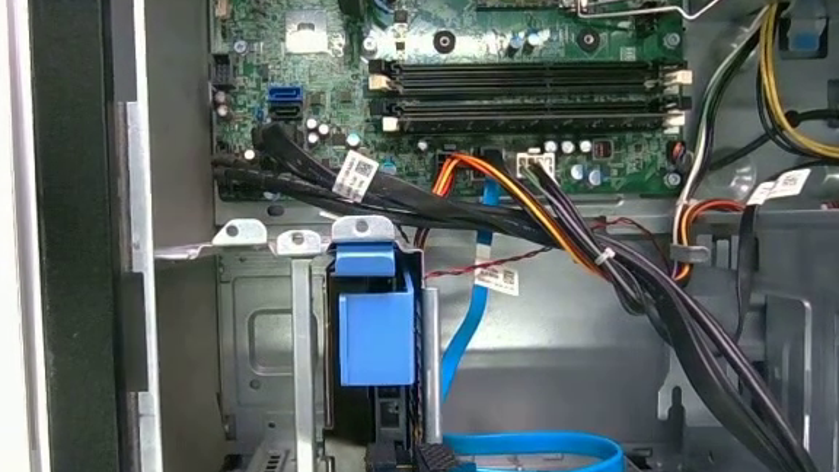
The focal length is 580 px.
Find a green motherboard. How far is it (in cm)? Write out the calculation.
Position in the image: (410, 72)
Edge pixels: (211, 42), (682, 42)
Apparent size = 682 - 211 = 471 px
Real size ≈ 24.4 cm
Distance = focal length × real size / apparent size = 580 × 24.4 / 471 = 30.0 cm
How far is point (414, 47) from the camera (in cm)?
29.9
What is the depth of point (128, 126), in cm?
15.0
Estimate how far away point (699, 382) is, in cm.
20.6
